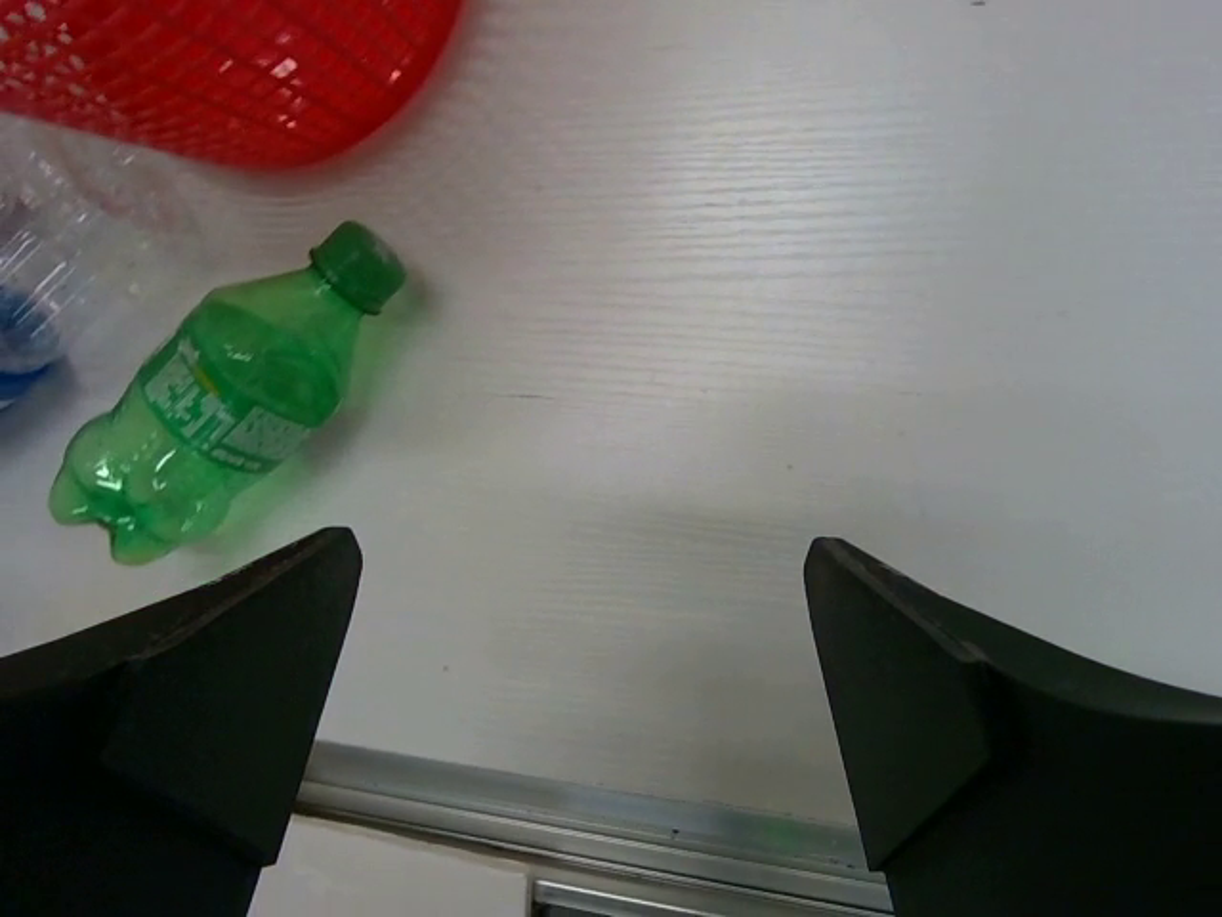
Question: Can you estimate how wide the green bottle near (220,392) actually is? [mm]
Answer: about 59 mm

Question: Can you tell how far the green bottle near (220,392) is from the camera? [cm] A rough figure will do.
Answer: about 26 cm

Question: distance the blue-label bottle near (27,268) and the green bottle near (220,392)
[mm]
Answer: about 129 mm

